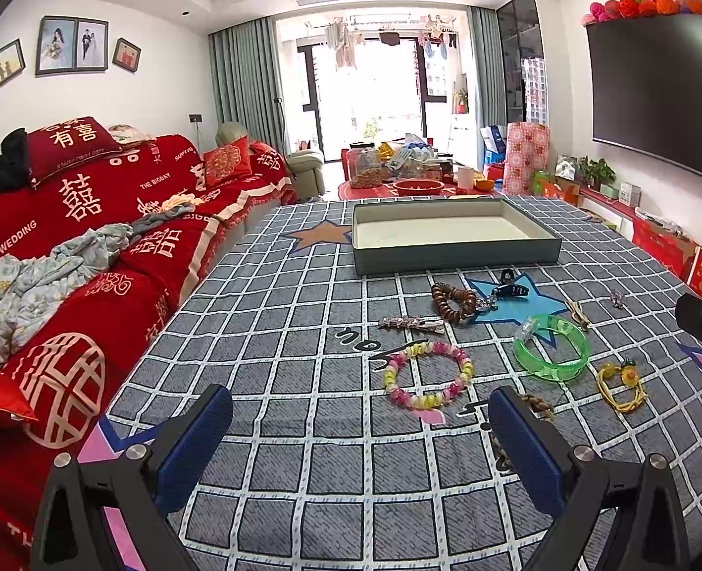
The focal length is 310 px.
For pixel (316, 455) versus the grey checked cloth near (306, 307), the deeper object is the grey checked cloth near (306, 307).
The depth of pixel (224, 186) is 182.9 cm.
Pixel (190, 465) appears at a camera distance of 6.8 cm.
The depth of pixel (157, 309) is 81.1 cm.
